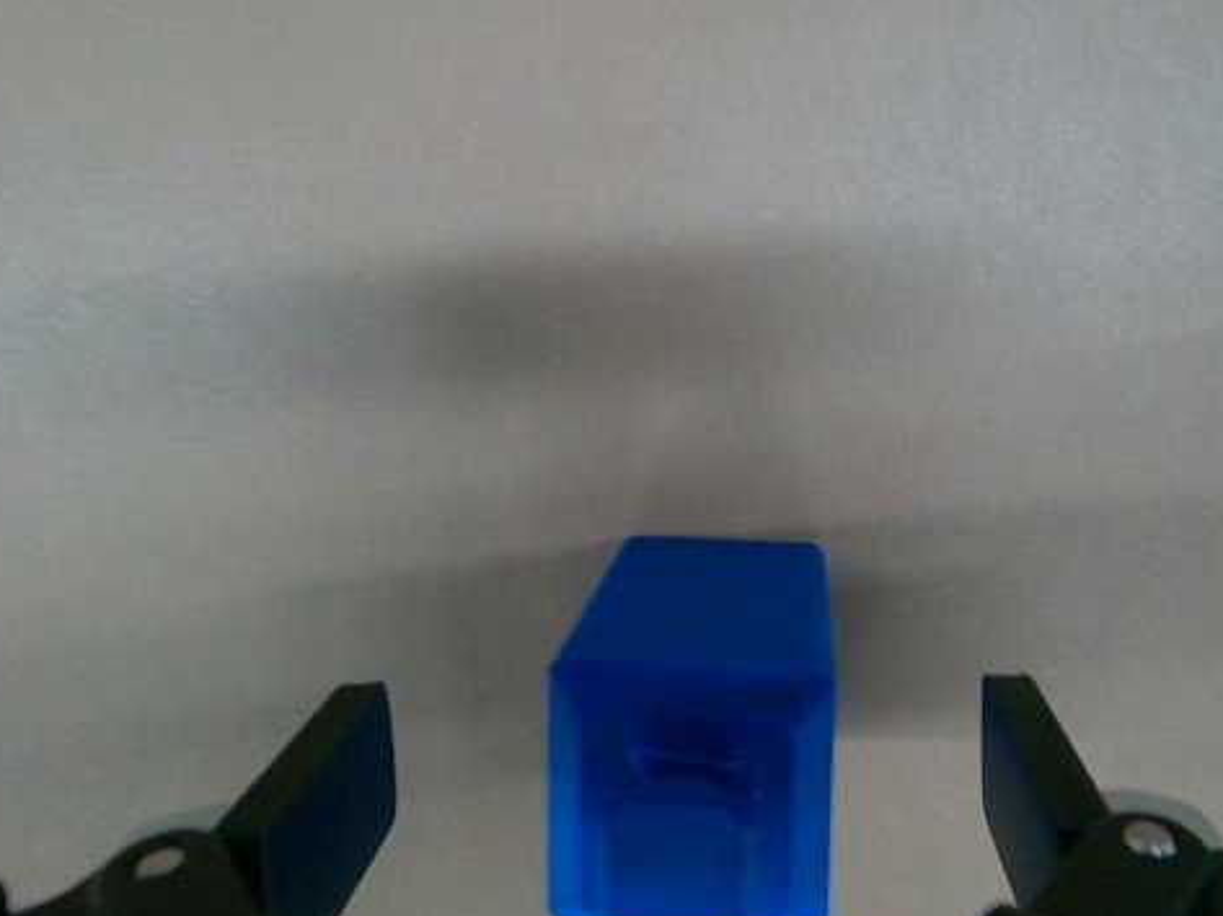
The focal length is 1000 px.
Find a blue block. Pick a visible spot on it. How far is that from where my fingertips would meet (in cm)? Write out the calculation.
Where the fingertips would meet: at (696, 672), depth ≈ 15.5 cm
Blue block: at (691, 676), depth ≈ 15.7 cm
Ahead = object depth − fingertip depth = 15.7 − 15.5 = 0.2 cm
Right of the fingertips ≈ -0.1 cm
Down from the fingertips ≈ 0.1 cm
Straight-line distance = √(ahead² + right² + down²) = √(0.2² + (-0.1)² + 0.1²) = 0.2 cm
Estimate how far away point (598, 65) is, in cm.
21.4
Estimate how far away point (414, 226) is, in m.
0.22
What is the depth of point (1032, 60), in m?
0.21
